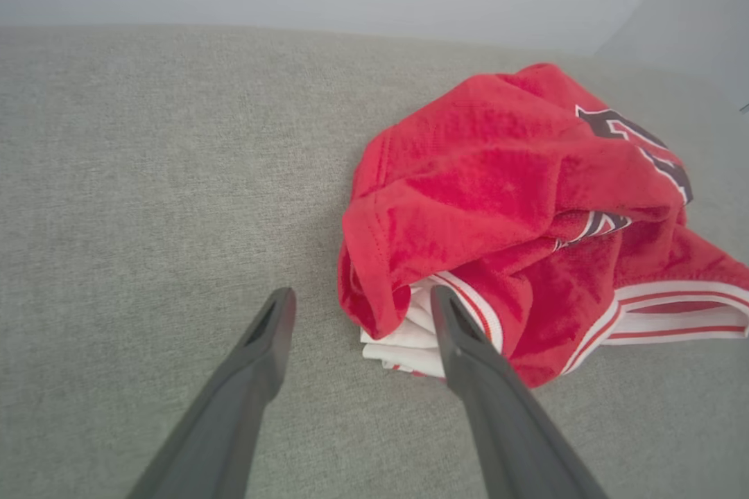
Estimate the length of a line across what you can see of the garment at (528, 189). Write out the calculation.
Physical span ≈ 18.0 cm
Endpoints: (500, 73), (573, 369)
Span in pixels = √((573 - 500)² + (369 - 73)²) = 305 px
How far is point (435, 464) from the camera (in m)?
0.171
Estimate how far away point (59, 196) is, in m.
0.184
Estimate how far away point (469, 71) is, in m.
0.306
